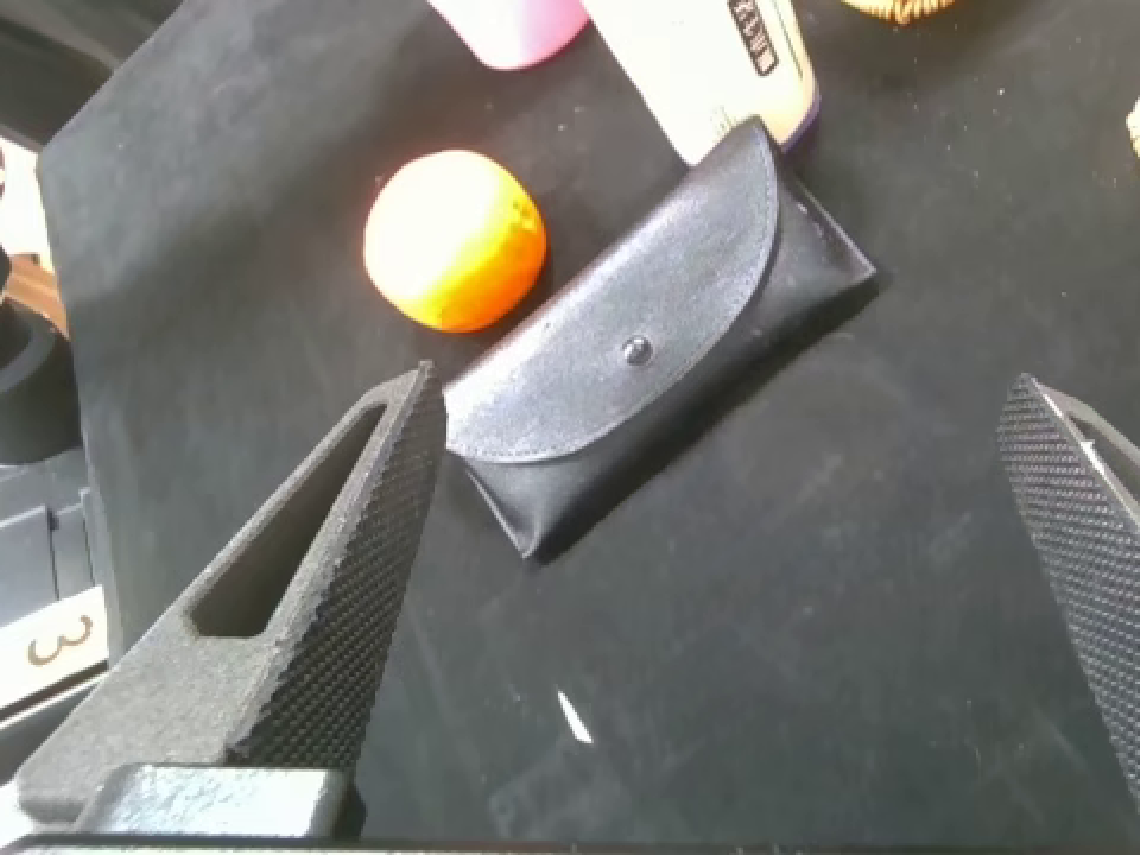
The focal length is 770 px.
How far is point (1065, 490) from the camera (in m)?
0.110
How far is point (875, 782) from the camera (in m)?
0.211
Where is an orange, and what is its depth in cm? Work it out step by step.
Pixel: (454, 238)
Endpoints: (391, 179), (517, 305)
Size in pixels = √((517 − 391)² + (305 − 179)²) = 178 px
True size ≈ 7.5 cm
Distance = focal length × true size ÷ size in pixels = 770 × 7.5 ÷ 178 = 32.4 cm
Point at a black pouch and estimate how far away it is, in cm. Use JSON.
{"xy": [647, 369], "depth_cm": 26.3}
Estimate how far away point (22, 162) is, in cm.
160.3
